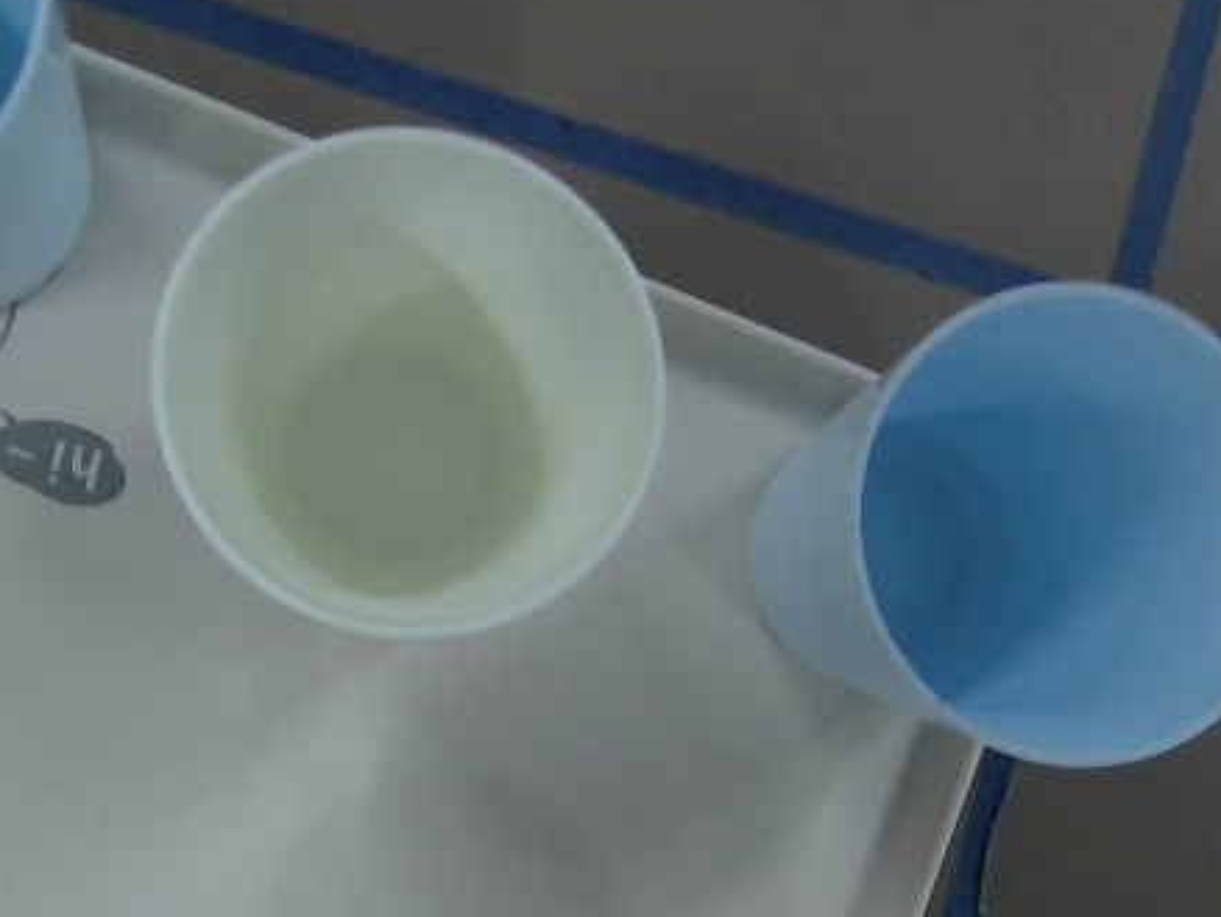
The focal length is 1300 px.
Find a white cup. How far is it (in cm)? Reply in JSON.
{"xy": [411, 383], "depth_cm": 27.2}
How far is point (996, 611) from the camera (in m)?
0.268
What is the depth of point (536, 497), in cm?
26.3
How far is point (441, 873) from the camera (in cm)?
27.3
